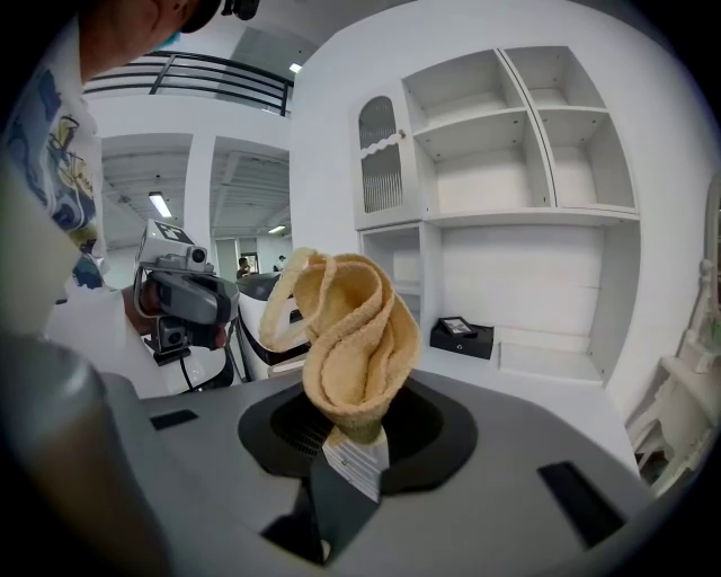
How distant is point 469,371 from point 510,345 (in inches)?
10.58

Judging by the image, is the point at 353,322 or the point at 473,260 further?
the point at 473,260

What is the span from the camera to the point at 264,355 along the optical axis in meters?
0.84

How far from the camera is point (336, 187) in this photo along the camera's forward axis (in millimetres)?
1135

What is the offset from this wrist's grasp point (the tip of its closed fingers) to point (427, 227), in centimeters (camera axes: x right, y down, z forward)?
(25.4, -25.8, 46.3)

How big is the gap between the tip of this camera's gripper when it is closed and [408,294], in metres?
0.79

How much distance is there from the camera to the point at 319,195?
1.27 meters

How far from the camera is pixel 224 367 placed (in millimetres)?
693

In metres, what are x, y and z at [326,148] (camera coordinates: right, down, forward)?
(-0.257, -1.079, 1.129)

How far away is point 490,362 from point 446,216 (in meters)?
0.54

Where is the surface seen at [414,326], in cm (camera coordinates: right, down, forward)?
(3.2, 2.4, 9.4)

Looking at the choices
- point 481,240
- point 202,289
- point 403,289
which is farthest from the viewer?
point 403,289

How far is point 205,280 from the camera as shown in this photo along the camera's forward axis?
0.536 ft

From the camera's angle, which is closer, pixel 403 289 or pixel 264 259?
pixel 403 289

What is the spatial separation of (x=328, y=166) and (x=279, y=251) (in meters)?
3.90

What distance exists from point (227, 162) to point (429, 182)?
236.2 centimetres

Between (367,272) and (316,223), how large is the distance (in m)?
1.40

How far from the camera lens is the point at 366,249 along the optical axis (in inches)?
29.08

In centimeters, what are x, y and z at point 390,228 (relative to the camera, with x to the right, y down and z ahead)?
(12.0, -21.2, 62.0)

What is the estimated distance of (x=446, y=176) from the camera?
2.108ft

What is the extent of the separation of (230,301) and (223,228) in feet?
19.01

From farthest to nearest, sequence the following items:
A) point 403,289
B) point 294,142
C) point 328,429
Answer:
point 294,142 → point 403,289 → point 328,429

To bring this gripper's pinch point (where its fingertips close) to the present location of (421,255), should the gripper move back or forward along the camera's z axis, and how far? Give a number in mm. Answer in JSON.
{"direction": "forward", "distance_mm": 460}

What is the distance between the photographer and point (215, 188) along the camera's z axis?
6.741ft

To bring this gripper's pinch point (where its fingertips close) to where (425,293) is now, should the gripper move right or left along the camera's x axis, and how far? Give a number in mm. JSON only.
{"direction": "right", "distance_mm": 246}

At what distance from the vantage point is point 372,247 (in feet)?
2.53
